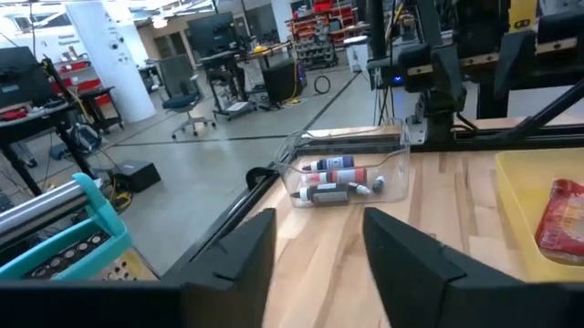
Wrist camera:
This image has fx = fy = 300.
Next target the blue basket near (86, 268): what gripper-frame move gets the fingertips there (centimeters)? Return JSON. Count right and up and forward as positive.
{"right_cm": -17.7, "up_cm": -10.1, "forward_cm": 9.4}
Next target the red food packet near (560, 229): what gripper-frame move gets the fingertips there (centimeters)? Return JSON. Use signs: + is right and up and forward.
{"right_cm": 33.5, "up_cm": -15.1, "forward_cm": 23.4}
